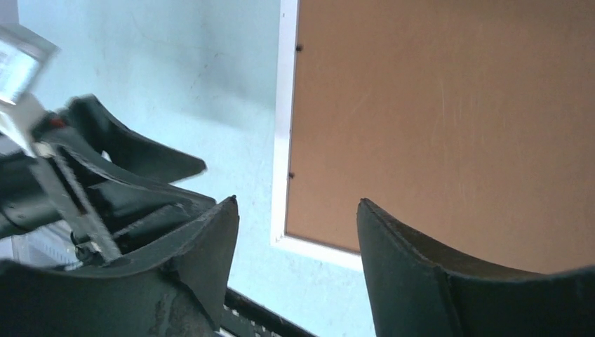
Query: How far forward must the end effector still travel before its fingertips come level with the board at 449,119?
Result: Roughly 11.5 cm ahead of the tips.
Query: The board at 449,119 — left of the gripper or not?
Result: no
